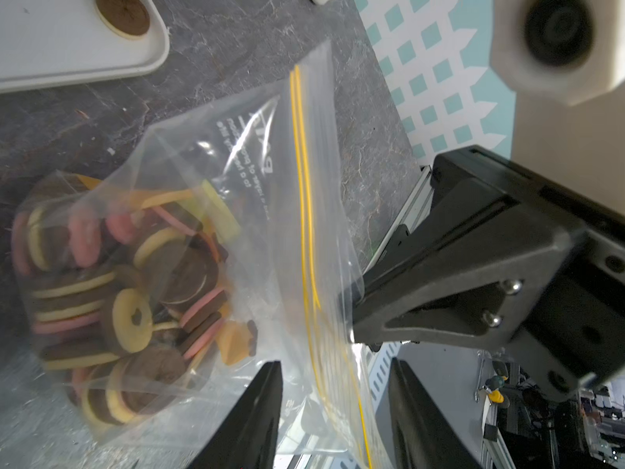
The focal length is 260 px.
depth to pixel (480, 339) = 11.4 centimeters
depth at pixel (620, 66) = 6.0 centimeters
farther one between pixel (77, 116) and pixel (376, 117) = Pixel (376, 117)
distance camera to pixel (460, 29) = 42.2 centimeters
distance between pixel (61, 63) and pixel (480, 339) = 28.2 centimeters
